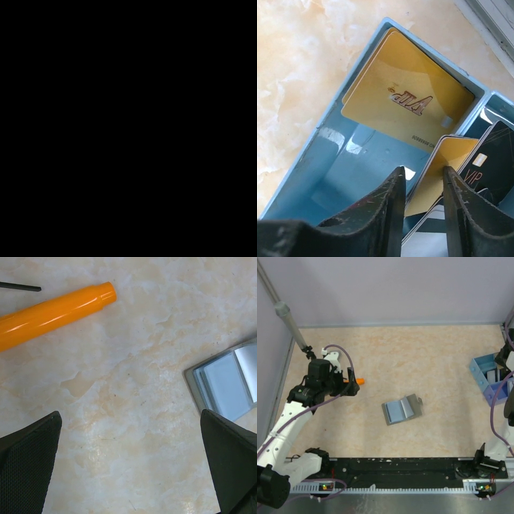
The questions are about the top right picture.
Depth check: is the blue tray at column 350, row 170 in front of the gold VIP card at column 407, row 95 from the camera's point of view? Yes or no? no
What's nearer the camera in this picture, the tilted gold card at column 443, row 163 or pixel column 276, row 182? the tilted gold card at column 443, row 163
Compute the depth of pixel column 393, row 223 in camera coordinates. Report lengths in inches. 3.5 inches
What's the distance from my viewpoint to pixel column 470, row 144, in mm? 138 millimeters
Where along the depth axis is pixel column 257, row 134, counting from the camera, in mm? 257 millimeters
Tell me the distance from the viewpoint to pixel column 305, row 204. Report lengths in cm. 23.9 centimeters
